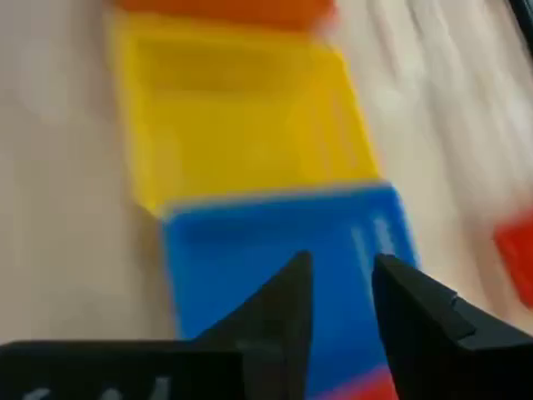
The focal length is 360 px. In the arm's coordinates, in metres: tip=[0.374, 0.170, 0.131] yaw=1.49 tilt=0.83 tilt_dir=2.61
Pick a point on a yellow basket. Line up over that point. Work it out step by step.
Yellow basket: at (238, 111)
Where the gripper would land: (231, 303)
Error right in the image: about -0.009 m
Error up in the image: about 0.143 m
Image right, in the arm's axes = (cos(yaw), sin(yaw)) = (cos(1.49), sin(1.49)) = (0.081, 0.997)
Image up, in the arm's axes = (-sin(yaw), cos(yaw)) = (-0.997, 0.081)
Move = error right * image right + error up * image up = -0.009 * (0.081, 0.997) + 0.143 * (-0.997, 0.081) = (-0.143, 0.003) m
New position = tip + move = (0.374, 0.170) + (-0.143, 0.003) = (0.231, 0.173) m
Distance to move = sqrt((-0.143)^2 + 0.003^2) = 0.143 m
Already lined up (within 0.02 m)? 0.143 >= 0.02, so no
